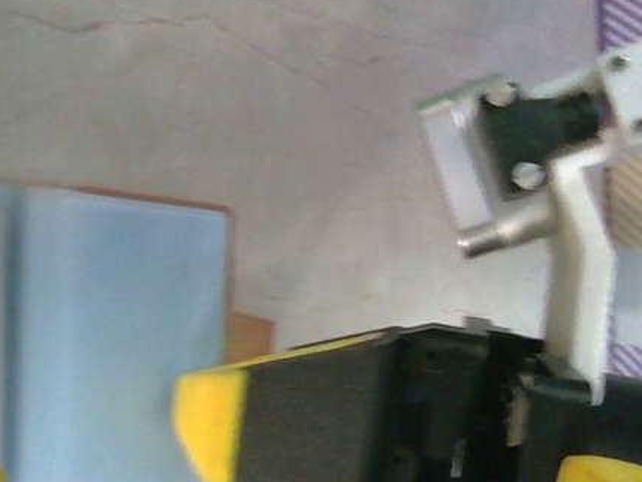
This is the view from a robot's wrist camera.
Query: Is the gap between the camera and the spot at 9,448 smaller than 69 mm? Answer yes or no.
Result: no
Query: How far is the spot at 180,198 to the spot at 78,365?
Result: 65 mm
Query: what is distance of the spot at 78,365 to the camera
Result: 154 mm
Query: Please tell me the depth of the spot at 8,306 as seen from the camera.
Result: 141 mm
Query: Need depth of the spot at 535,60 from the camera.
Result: 410 mm
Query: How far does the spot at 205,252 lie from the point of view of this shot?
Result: 197 mm
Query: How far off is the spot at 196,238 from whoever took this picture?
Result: 194 mm
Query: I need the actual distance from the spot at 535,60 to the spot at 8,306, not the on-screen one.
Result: 374 mm
